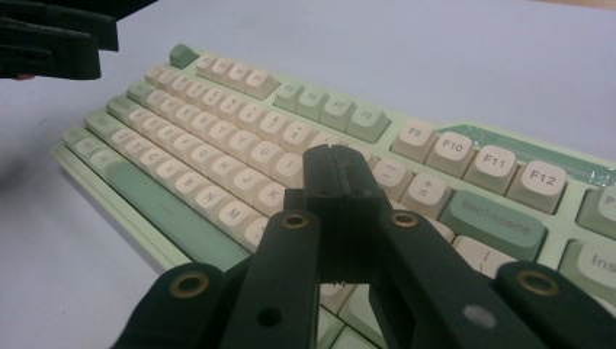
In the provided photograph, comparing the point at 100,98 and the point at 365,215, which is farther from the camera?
the point at 100,98

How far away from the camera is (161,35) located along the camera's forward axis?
38.1 centimetres

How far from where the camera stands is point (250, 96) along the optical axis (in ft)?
0.716

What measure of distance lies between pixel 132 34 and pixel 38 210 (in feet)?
0.891

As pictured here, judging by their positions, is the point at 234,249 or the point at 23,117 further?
the point at 23,117

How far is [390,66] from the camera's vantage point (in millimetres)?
266

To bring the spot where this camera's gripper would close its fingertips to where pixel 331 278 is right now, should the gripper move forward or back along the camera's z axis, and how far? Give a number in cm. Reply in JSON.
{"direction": "back", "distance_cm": 2.9}

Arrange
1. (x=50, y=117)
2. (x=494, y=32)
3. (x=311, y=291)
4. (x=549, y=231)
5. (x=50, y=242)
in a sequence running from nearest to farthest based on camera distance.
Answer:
(x=311, y=291) < (x=549, y=231) < (x=50, y=242) < (x=494, y=32) < (x=50, y=117)

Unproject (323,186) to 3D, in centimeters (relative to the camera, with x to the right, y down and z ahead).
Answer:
(0.4, 0.3, 8.4)

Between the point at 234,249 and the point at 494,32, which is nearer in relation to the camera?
the point at 234,249

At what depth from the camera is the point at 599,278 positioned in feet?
0.350

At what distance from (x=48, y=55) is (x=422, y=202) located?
0.200m

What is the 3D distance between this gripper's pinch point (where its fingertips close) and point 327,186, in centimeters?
2.9

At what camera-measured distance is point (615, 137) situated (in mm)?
184

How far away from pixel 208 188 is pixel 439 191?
0.114m

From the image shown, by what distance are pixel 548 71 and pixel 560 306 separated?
24.3 centimetres

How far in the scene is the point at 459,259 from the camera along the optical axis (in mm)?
60

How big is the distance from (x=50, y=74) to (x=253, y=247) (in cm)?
14.6

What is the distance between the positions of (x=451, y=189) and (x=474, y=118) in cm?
9.4

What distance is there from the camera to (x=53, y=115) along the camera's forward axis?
296 millimetres

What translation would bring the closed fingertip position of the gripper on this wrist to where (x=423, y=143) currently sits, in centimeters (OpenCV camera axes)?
(4.7, -2.2, 4.1)

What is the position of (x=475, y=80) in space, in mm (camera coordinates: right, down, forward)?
(127, -70, 236)

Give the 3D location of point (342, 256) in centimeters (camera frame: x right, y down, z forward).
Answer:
(0.9, 2.1, 8.2)

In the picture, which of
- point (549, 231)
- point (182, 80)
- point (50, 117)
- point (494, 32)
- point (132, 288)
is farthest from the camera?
point (50, 117)

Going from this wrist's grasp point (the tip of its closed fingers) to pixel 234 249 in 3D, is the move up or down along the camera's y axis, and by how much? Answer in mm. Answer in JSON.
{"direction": "down", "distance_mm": 28}

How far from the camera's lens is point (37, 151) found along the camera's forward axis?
0.263 metres

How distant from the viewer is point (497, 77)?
0.234 meters
